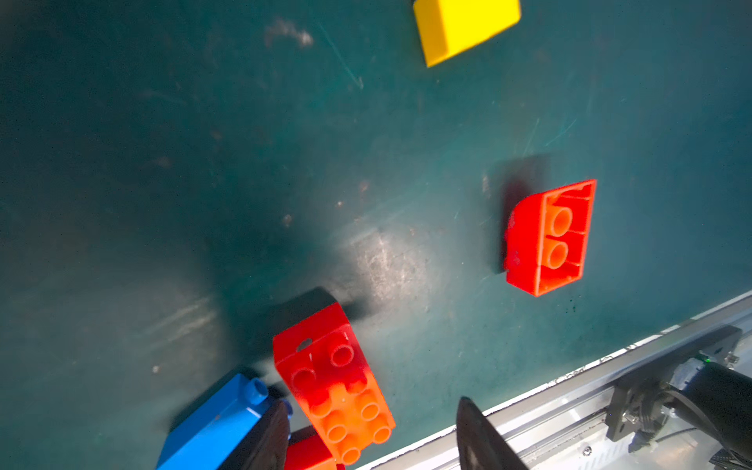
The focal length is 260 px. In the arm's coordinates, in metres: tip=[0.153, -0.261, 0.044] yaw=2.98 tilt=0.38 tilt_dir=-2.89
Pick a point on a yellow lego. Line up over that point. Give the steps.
Yellow lego: pixel (455, 23)
Where the gripper would land: (357, 373)
Gap right in the picture ≈ 0.038 m
Gap up in the picture ≈ 0.117 m
Picture right, in the arm's axes = (cos(yaw), sin(yaw)) = (cos(2.98), sin(2.98)) = (-0.987, 0.161)
Picture up, in the arm's axes = (-sin(yaw), cos(yaw)) = (-0.161, -0.987)
Move = gap right × picture right + gap up × picture up = 0.038 × (-0.987, 0.161) + 0.117 × (-0.161, -0.987) = (-0.056, -0.109) m
New position = tip + move = (0.153, -0.261) + (-0.056, -0.109) = (0.097, -0.370) m
Length of the move = √((-0.056)² + (-0.109)²) = 0.123 m
Lined up to begin with (within 0.02 m)? 0.123 ≥ 0.02, so no
